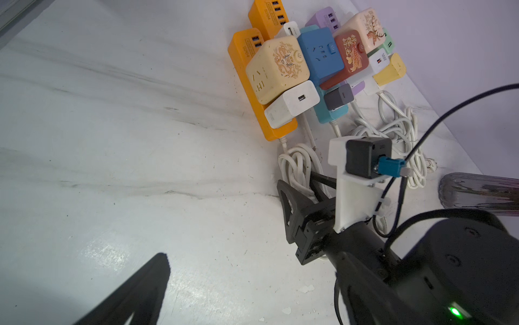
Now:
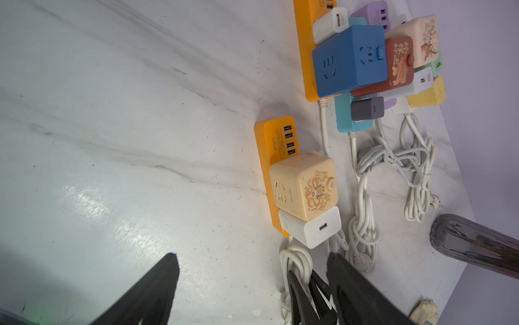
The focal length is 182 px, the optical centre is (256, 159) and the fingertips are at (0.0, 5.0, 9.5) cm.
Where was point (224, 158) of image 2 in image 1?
[223, 171]
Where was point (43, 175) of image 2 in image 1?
[75, 221]
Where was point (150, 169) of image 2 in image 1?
[162, 196]
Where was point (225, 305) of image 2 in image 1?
[255, 309]
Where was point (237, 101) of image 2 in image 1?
[224, 120]
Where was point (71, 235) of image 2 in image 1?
[106, 269]
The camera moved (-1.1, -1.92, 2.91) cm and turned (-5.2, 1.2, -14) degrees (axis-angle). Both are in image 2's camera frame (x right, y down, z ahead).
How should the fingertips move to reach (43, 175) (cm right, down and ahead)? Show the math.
Match in image 1: (75, 221)
Lens distortion: small, but non-square pixels can throw off triangulation
Estimated depth: about 17.7 cm
Right of the camera: about -20.9 cm
Down from the camera: about 1.4 cm
From the fingertips = (right, down, depth) - fingertips = (-20.9, 1.4, 17.7) - (0.0, 5.0, 9.5) = (-20.9, -3.6, 8.2) cm
Is that point where the fingertips would close? no
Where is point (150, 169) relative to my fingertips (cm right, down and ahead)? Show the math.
Match in image 1: (162, 196)
Lens distortion: small, but non-square pixels can throw off triangulation
Estimated depth: about 21.3 cm
Right of the camera = (x - centre x) * depth / focal length = (150 - 256) * 21.3 / 182 = -12.4 cm
Down from the camera = (y - centre y) * depth / focal length = (169 - 159) * 21.3 / 182 = 1.2 cm
From the fingertips = (right, down, depth) - fingertips = (-12.4, 1.2, 21.3) - (0.0, 5.0, 9.5) = (-12.4, -3.8, 11.8) cm
Is that point where the fingertips would close? no
